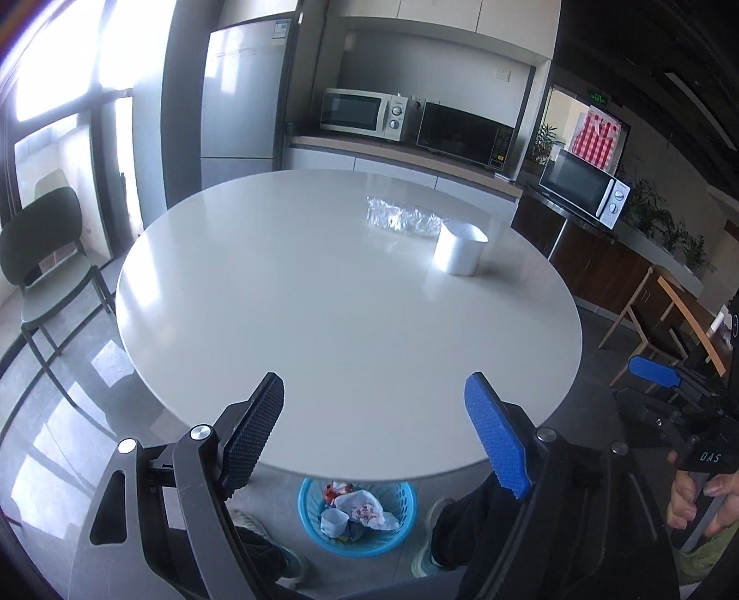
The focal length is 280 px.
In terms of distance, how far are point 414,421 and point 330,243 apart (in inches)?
10.95

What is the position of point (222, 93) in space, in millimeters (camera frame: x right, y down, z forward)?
(-767, -1075, 981)

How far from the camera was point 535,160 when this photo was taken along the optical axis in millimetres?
1457

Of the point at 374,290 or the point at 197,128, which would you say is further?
the point at 197,128

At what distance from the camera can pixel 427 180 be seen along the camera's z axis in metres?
1.175

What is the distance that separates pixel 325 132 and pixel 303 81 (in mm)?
328

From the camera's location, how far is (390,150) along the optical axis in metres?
1.136

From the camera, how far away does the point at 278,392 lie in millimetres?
107

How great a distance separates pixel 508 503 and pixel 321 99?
184.6 centimetres

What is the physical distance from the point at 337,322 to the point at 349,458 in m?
0.135

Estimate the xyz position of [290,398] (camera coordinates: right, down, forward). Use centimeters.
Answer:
(-6.4, 7.2, 20.1)

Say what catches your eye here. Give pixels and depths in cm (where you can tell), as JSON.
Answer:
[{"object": "white container", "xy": [460, 252], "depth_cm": 35.7}, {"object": "blue mesh wastebasket", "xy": [397, 538]}, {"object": "dark chair", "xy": [42, 259]}, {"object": "round white table", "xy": [324, 323], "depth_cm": 27.1}, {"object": "fridge", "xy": [240, 97], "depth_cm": 100.2}, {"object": "crumpled clear plastic wrapper", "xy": [400, 217]}]

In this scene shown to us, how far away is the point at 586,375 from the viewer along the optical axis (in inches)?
49.72

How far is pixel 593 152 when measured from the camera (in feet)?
2.969

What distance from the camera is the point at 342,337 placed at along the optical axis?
26.1cm

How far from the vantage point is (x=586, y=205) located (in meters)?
1.006

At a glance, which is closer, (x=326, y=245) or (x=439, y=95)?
(x=326, y=245)

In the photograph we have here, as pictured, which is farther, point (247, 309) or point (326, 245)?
point (326, 245)
